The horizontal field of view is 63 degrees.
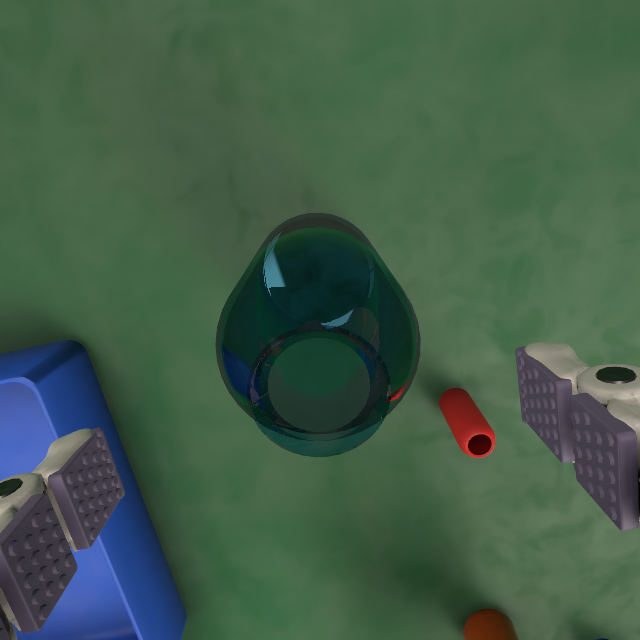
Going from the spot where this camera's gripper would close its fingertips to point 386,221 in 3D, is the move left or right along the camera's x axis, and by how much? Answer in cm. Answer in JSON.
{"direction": "right", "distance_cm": 3.9}

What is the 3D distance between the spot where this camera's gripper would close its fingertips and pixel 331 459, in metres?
0.195

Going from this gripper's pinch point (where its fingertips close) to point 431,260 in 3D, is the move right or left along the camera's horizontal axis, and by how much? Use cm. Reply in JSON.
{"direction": "right", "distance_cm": 6.6}

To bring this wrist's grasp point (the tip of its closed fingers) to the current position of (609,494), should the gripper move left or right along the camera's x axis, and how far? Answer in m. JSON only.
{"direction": "right", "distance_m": 0.059}

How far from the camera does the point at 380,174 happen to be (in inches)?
11.04

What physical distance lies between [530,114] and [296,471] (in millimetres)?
249

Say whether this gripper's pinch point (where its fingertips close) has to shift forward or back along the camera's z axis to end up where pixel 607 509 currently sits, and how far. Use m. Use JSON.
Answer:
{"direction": "back", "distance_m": 0.043}

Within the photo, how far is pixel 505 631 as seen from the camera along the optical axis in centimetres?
34.9

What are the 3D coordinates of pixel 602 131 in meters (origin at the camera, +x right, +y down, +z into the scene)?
(0.150, -0.100, 0.275)

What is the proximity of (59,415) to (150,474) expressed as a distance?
0.090 meters

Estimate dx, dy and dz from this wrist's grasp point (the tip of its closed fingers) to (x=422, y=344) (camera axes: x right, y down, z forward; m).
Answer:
(0.063, -0.014, 0.162)

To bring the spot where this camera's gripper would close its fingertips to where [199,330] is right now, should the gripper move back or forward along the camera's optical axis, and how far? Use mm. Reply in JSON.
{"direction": "forward", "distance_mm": 158}

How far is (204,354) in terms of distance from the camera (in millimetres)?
310

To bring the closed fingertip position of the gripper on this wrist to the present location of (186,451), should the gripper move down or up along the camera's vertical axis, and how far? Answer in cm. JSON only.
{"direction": "down", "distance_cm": 5.5}

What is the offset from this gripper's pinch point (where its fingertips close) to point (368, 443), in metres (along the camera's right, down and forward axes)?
(0.033, 0.049, 0.182)

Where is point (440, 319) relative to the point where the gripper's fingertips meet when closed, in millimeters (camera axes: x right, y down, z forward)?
(73, -29, 158)

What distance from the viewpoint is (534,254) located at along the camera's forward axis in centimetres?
29.4

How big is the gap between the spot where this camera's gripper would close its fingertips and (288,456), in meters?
0.194

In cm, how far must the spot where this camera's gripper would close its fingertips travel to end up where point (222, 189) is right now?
17.6

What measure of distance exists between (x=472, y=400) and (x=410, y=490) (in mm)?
79
